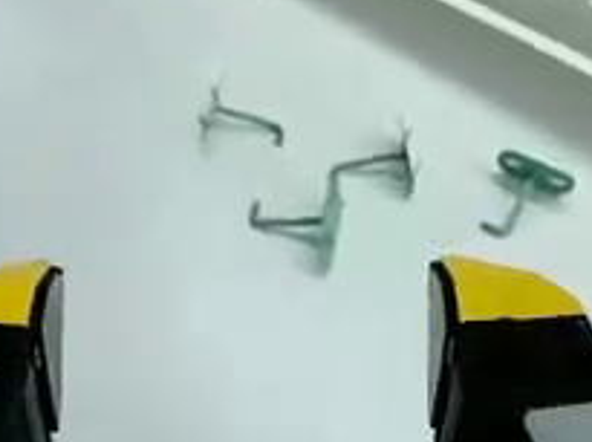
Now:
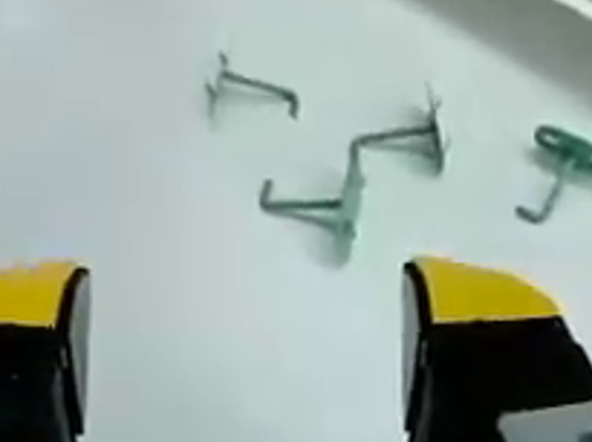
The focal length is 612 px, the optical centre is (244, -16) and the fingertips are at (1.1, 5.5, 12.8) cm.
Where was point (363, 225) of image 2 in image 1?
[342, 240]
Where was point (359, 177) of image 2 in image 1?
[338, 199]
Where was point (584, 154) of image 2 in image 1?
[543, 176]
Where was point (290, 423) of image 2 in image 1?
[278, 416]
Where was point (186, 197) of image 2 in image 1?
[179, 217]
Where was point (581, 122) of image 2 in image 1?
[540, 147]
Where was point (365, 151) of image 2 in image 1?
[343, 176]
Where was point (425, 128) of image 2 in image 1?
[398, 155]
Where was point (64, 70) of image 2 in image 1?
[67, 104]
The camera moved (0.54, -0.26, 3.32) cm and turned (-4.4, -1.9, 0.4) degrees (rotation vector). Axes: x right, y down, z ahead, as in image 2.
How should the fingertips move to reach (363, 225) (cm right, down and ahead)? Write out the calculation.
In image 1: (342, 240)
Lens distortion: too large to triangulate
Estimated depth ~ 23.9 cm
Right of the camera ~ 5.0 cm
Down from the camera ~ 10.1 cm
From the fingertips = (right, down, depth) - fingertips = (5.0, 10.1, 23.9) - (1.1, 5.5, 12.8) = (3.9, 4.6, 11.1) cm
Between the fingers? no
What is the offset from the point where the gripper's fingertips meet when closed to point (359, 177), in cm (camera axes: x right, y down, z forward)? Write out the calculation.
In image 1: (338, 199)
Lens distortion: noticeable, but triangulation still works here
With the camera's turn undone = (338, 199) rotated by (4.4, 1.9, -0.4) degrees = (358, 148)
Shift in y = 148 - 177 = -29 px
Pixels from centre = 148 - (-16) = 164 px
Depth = (focal length * move down - pixels from centre * move ahead) / shift = (612 * (-0.26) - 164 * 3.32) / (-29) = (-159.12 - 544.48) / (-29) = -703.6 / (-29) = 24.3 cm
Right of the camera ~ 4.8 cm
Down from the camera ~ 8.0 cm
From the fingertips = (right, down, depth) - fingertips = (4.8, 8.0, 24.3) - (1.1, 5.5, 12.8) = (3.7, 2.5, 11.5) cm
Between the fingers? no
